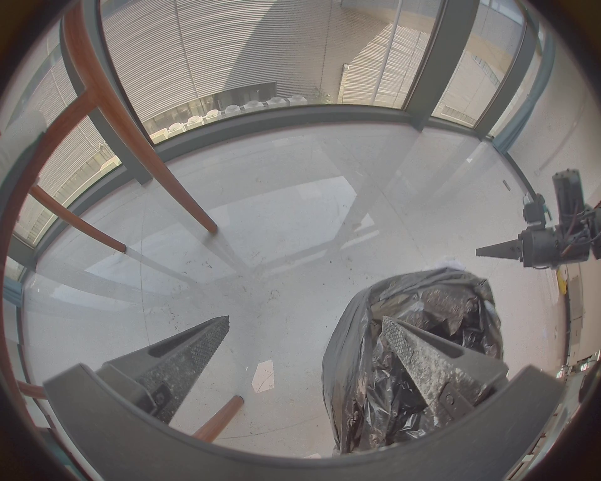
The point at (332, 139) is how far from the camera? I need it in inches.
around 25.6 inches

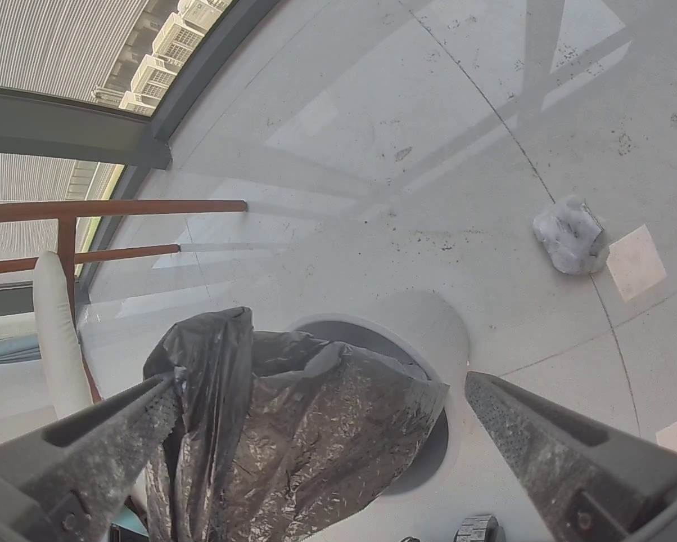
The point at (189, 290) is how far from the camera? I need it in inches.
around 32.7 inches

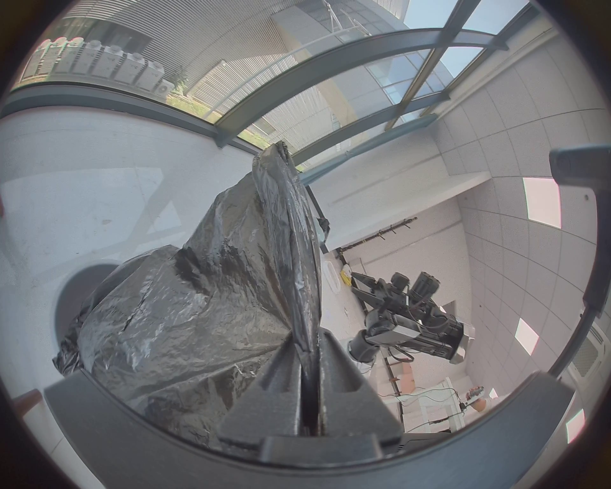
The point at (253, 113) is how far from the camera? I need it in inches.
around 34.2 inches

